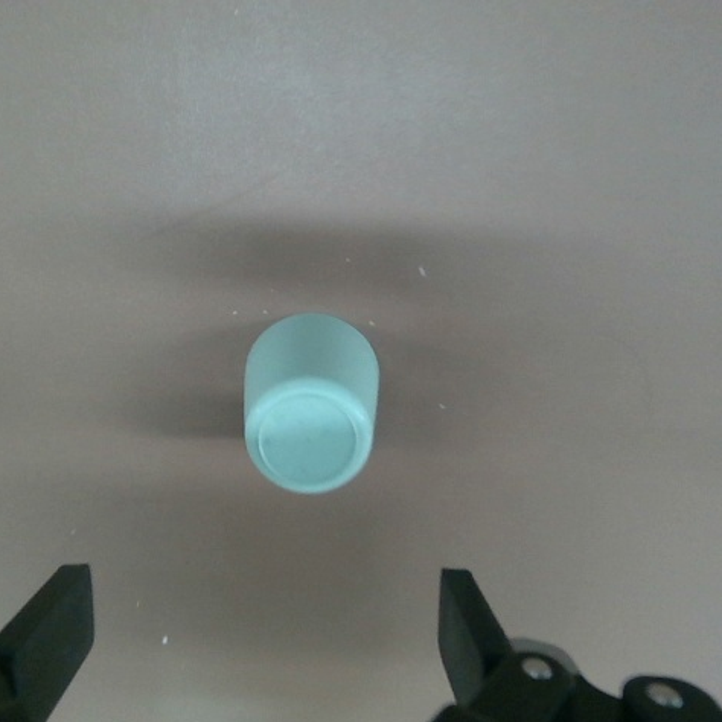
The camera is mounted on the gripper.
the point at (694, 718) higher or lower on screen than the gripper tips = Lower.
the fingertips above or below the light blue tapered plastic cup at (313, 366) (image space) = Below.
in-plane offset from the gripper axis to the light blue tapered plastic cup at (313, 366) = 0.5 in right / 1.9 in up.
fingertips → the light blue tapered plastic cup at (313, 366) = 4.7 in.
